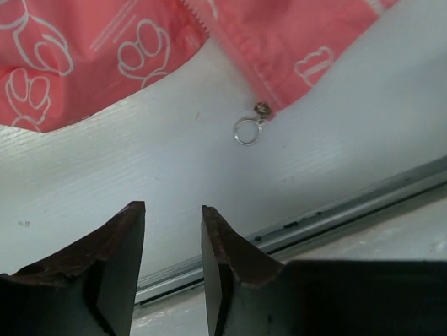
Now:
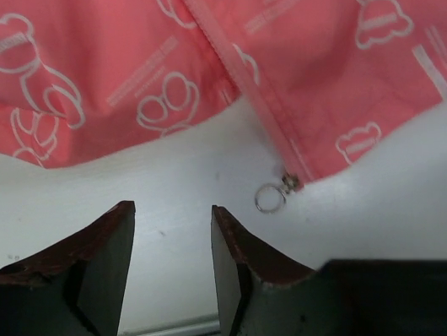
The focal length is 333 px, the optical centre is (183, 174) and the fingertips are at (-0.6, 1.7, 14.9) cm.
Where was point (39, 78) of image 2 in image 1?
[29, 32]
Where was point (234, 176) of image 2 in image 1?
[213, 114]
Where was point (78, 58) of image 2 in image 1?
[60, 10]
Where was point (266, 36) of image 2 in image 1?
out of view
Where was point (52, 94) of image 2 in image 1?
[42, 47]
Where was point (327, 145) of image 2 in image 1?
[288, 71]
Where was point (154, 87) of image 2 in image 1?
[129, 33]
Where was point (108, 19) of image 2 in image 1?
out of view
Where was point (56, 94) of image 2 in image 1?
[45, 46]
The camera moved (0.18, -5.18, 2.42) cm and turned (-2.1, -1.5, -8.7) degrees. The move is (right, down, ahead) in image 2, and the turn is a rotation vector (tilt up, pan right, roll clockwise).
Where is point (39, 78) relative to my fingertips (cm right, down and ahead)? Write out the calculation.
Match in image 1: (29, 32)
Lens distortion: small
Without the rotation = (29, 32) rotated by (2.1, 1.5, 8.7) degrees = (61, -2)
Parallax in y = -2 − 78 = -80 px
Pixels from centre = -2 − 174 = -176 px
Depth = (focal length × move down − pixels from centre × move ahead) ÷ parallax = (333 × (-5.18) − (-176) × 2.42) ÷ (-80) = (-1724.94 − (-425.92)) ÷ (-80) = -1299.02 ÷ (-80) = 16.2 cm
Right of the camera ≈ -7.1 cm
Down from the camera ≈ -4.7 cm
Offset = (right, down, depth) − fingertips = (-7.1, -4.7, 16.2) − (-0.6, 1.7, 14.9) = (-6.5, -6.4, 1.3) cm
Would the fingertips close on that exact spot? no
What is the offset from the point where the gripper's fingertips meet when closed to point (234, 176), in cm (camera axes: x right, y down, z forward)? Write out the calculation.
Match in image 1: (213, 114)
Lens distortion: small
Without the rotation = (213, 114) rotated by (2.1, 1.5, 8.7) degrees = (232, 107)
Parallax in y = 107 − 176 = -69 px
Pixels from centre = 107 − 174 = -67 px
Depth = (focal length × move down − pixels from centre × move ahead) ÷ parallax = (333 × (-5.18) − (-67) × 2.42) ÷ (-69) = (-1724.94 − (-162.14)) ÷ (-69) = -1562.8 ÷ (-69) = 22.6 cm
Right of the camera = (x − centre x) × depth ÷ focal length = (234 − 183) × 22.6 ÷ 333 = 3.5 cm
Down from the camera = (y − centre y) × depth ÷ focal length = (176 − 174) × 22.6 ÷ 333 = 0.1 cm
Offset = (right, down, depth) − fingertips = (3.5, 0.1, 22.6) − (-0.6, 1.7, 14.9) = (4.1, -1.6, 7.7) cm
Would the fingertips close on that exact spot? no
